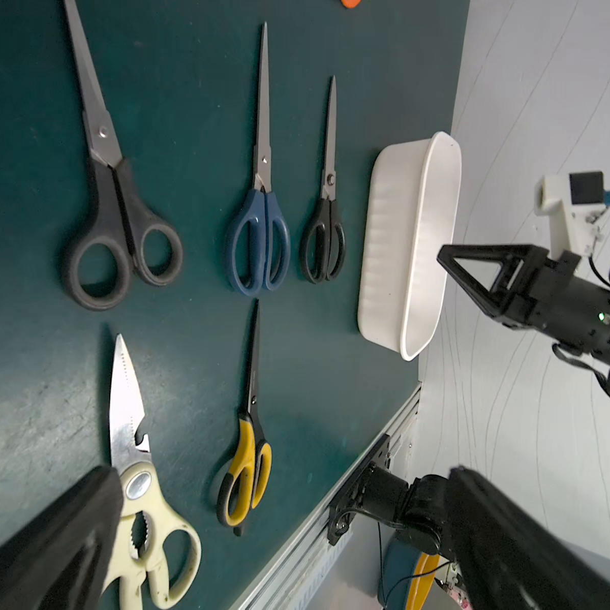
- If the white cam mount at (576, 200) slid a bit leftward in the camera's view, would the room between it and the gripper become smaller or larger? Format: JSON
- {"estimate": "smaller"}
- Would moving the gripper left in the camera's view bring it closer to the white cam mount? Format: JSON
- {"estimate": "no"}
